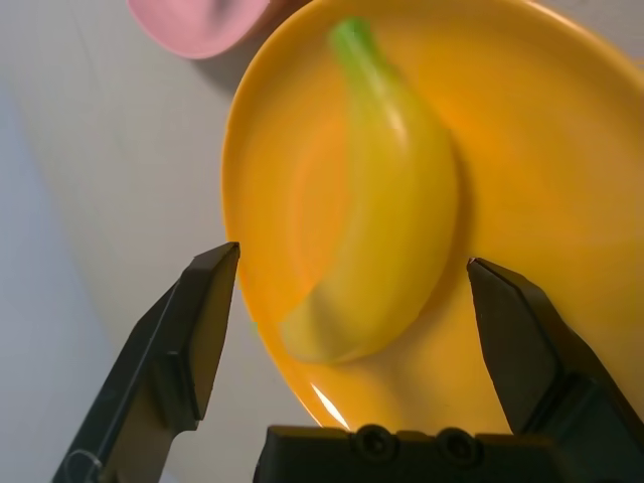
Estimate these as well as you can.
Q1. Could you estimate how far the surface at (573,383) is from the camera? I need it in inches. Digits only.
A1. 2.9

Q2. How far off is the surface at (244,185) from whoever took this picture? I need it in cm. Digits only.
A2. 18.4

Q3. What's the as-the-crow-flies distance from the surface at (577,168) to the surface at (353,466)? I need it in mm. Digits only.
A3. 86

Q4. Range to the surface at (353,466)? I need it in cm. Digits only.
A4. 5.5

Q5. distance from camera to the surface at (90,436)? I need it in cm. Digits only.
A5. 6.3

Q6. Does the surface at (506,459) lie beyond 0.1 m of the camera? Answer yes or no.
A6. No.

